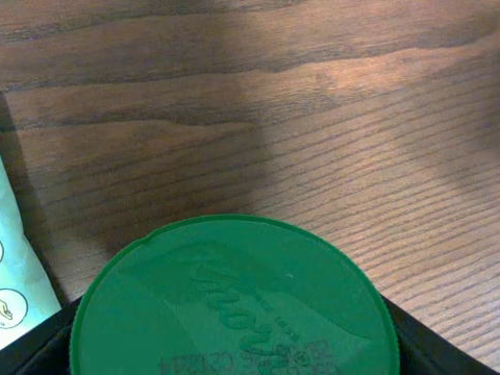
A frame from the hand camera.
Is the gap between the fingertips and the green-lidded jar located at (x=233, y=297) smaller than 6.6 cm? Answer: Yes
